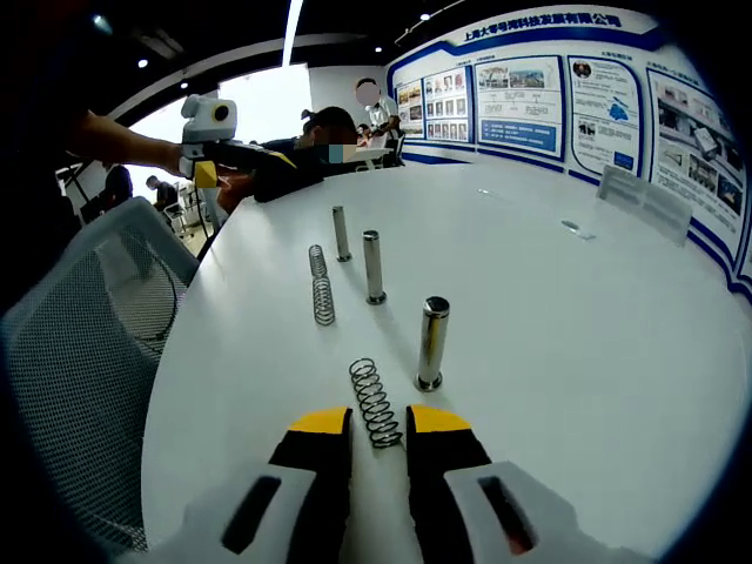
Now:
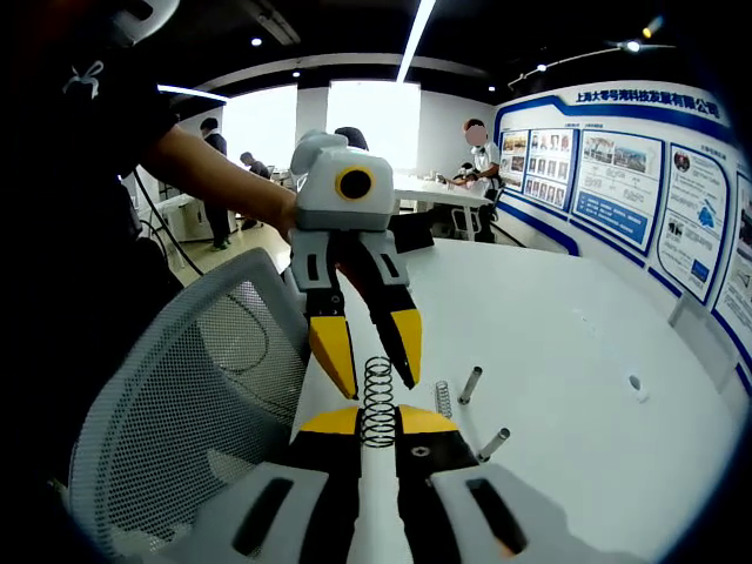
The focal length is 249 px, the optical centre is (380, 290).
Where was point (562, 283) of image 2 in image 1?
[462, 177]
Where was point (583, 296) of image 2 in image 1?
[488, 182]
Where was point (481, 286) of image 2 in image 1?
[368, 191]
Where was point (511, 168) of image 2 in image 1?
[410, 118]
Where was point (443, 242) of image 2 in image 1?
[334, 178]
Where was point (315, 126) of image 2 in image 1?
hidden
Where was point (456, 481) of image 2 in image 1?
on the gripper
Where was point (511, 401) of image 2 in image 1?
[406, 250]
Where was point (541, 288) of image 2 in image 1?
[437, 182]
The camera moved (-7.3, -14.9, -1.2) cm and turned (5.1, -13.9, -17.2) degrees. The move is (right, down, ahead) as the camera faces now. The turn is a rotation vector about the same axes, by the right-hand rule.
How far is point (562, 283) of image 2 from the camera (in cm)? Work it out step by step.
Same point in image 1: (462, 177)
Lens distortion: too large to triangulate
Estimated depth ≈ 60.1 cm
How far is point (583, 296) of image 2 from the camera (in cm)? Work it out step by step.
Same point in image 1: (488, 182)
Lens distortion: too large to triangulate
Estimated depth ≈ 54.4 cm
